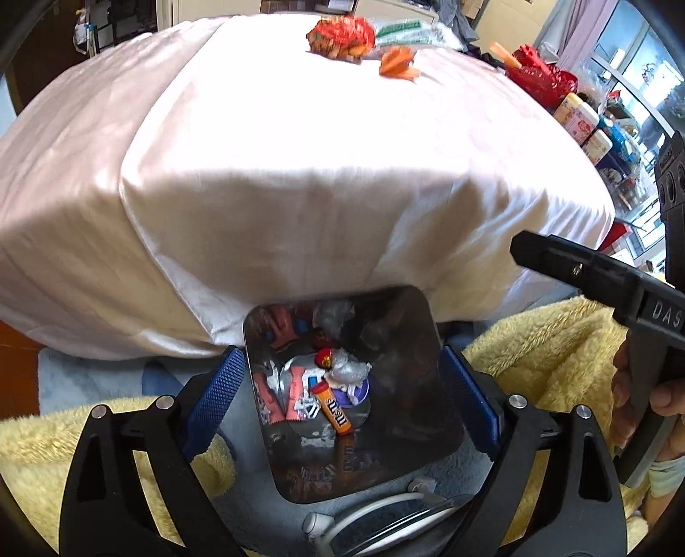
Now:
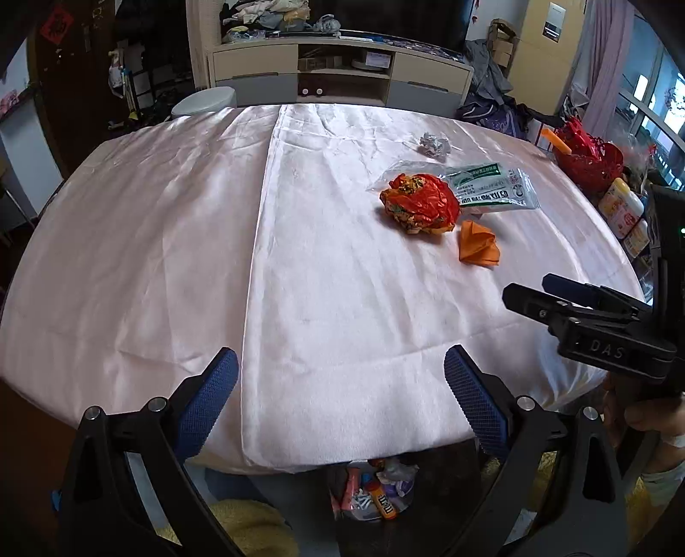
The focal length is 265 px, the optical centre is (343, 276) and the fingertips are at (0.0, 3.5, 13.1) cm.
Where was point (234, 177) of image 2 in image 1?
[185, 45]
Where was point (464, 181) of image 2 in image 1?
[387, 33]
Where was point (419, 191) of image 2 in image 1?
[337, 23]
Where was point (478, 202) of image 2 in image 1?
[398, 42]
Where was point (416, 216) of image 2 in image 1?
[334, 40]
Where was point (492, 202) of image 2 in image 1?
[412, 42]
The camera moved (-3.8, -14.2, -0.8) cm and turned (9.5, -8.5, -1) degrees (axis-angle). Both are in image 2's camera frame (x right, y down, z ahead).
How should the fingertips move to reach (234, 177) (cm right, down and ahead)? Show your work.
Same point in image 1: (185, 45)
Lens distortion: too large to triangulate
Depth by eye ≈ 26.2 cm
Right of the camera ≈ -12.1 cm
Down from the camera ≈ -11.0 cm
From the fingertips = (right, down, depth) - fingertips = (-12.1, -11.0, 26.2) - (0.0, 3.5, 13.1) = (-12.1, -14.5, 13.1) cm
Between the fingers? no
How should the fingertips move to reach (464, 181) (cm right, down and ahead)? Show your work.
Same point in image 1: (387, 33)
Lens distortion: too large to triangulate
Depth by eye ≈ 24.4 cm
Right of the camera ≈ 12.7 cm
Down from the camera ≈ -10.0 cm
From the fingertips = (right, down, depth) - fingertips = (12.7, -10.0, 24.4) - (0.0, 3.5, 13.1) = (12.7, -13.5, 11.3) cm
Between the fingers? no
